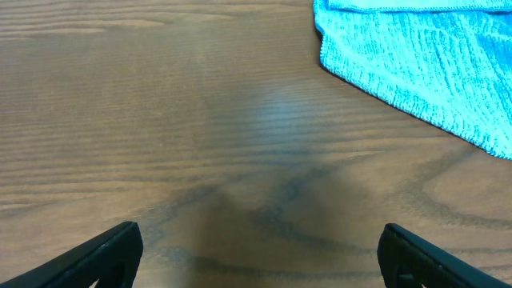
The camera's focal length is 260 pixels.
(1) how far to strafe and how far to raise or lower to aim at the cloth seen at (422, 51)
A) right by 0.165 meters, then down by 0.042 meters B) left by 0.165 meters, then down by 0.042 meters C) left by 0.165 meters, then up by 0.042 meters D) right by 0.165 meters, then up by 0.042 meters
Solution: D)
(2) How far forward along the approach axis does the cloth seen at (422, 51) sit relative to the gripper's fingertips?
A) 0.117 meters B) 0.203 meters C) 0.352 meters D) 0.610 meters
Solution: B)
